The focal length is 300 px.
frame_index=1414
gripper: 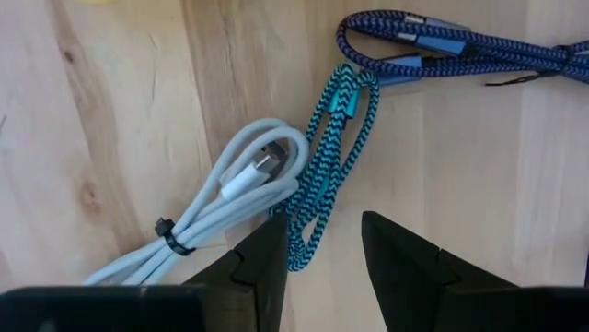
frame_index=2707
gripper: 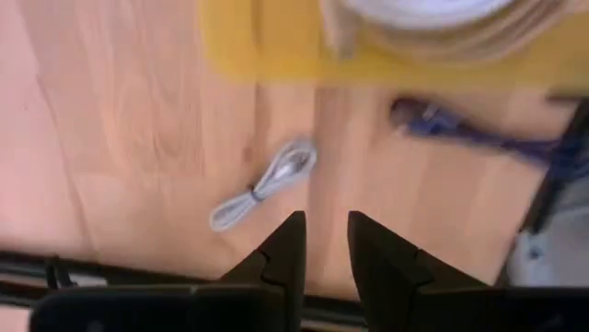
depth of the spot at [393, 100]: 225 mm
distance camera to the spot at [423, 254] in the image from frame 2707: 72 mm
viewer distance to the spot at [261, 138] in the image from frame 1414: 112 mm
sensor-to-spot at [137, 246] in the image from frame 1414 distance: 128 mm
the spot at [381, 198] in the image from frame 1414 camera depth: 131 mm
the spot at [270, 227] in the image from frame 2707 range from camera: 298 mm
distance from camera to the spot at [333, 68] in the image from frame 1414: 117 mm
